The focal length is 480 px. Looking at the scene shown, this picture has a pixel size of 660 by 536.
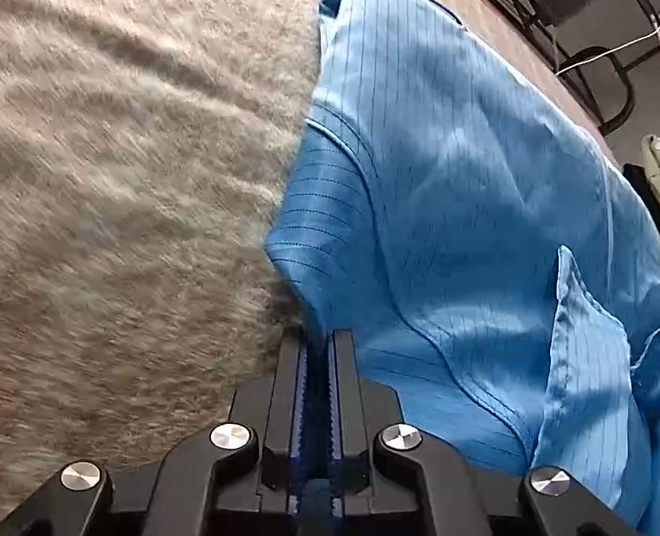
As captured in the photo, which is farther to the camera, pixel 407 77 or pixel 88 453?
pixel 407 77

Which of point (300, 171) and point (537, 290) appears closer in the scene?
point (300, 171)

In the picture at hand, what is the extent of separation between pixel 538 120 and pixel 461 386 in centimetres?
13.1

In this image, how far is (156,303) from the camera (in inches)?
4.42

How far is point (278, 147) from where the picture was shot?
0.519 feet

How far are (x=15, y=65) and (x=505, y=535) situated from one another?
16.1cm

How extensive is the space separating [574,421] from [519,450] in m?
0.027

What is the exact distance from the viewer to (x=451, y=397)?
0.482 feet

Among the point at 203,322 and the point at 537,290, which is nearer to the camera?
the point at 203,322

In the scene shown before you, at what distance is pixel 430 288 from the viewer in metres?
0.160

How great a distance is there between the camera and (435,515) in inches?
2.52

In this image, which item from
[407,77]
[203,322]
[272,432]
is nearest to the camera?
[272,432]

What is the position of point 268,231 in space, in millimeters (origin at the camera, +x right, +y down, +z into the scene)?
(-18, -11, 142)

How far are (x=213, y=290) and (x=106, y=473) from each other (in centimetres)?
6.3

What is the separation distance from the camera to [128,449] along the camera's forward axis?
0.095 metres

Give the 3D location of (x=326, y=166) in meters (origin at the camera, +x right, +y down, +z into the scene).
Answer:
(-0.001, -0.030, 0.141)

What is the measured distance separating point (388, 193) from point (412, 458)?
91mm

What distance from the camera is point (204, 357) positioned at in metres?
0.116

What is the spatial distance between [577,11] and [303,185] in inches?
35.72

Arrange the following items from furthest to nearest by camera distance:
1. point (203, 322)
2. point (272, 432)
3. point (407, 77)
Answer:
point (407, 77) > point (203, 322) > point (272, 432)

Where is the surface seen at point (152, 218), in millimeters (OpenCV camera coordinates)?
(-46, -12, 119)

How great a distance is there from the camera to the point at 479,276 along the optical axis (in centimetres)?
17.1

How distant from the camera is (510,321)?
169 millimetres
